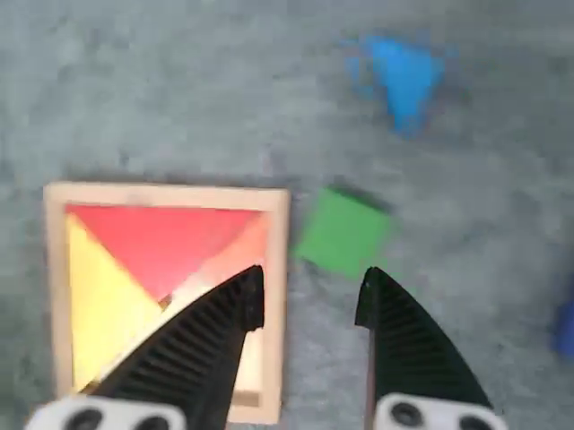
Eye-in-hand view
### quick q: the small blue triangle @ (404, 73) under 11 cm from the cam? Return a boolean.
False

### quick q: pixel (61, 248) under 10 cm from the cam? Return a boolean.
False

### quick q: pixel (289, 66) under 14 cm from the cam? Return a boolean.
False

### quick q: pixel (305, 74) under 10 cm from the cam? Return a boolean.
False

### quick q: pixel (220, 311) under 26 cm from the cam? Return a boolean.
True

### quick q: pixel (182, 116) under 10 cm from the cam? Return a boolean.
False

